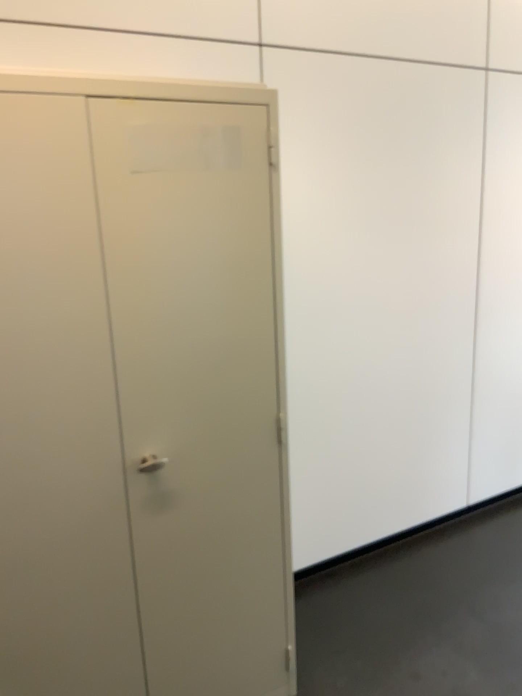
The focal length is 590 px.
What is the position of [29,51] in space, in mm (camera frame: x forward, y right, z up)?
(1692, -661, 829)

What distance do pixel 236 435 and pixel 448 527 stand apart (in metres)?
1.72

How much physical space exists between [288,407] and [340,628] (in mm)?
861

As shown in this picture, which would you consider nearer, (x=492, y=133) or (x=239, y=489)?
(x=239, y=489)

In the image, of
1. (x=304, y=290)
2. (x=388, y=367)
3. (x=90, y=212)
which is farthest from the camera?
(x=388, y=367)

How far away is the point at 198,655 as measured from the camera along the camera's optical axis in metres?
1.75

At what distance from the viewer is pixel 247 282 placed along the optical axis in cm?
161

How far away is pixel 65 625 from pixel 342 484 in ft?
4.50

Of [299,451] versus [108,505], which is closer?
[108,505]

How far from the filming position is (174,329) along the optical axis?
1528mm

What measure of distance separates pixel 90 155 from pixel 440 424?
6.91ft

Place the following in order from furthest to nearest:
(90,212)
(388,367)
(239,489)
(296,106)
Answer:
(388,367)
(296,106)
(239,489)
(90,212)

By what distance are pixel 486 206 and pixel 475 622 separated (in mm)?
1768

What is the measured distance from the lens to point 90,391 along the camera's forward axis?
4.75 ft

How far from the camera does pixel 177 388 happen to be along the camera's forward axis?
1562mm

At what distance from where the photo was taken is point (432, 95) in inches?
96.1

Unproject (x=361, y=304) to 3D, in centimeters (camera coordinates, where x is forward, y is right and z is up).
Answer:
(245, 42, 15)

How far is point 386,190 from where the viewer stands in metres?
2.41

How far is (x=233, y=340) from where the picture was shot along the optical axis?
1.62 meters

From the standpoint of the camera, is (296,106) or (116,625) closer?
(116,625)

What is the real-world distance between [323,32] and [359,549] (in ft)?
7.13

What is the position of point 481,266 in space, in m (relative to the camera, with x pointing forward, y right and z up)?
(2.76, 1.04, 0.35)

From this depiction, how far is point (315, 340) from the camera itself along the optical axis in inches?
93.0
